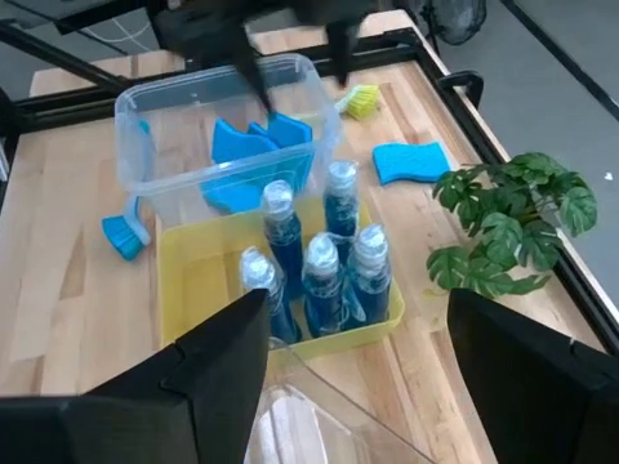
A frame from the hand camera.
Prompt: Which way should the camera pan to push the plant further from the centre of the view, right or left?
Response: Left.

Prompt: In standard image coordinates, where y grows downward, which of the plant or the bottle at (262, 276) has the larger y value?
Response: The bottle.

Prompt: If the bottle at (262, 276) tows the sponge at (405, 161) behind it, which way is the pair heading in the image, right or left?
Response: Left.

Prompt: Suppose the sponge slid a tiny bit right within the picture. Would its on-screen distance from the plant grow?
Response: No.

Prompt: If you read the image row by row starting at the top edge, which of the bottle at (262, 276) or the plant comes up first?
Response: The plant.

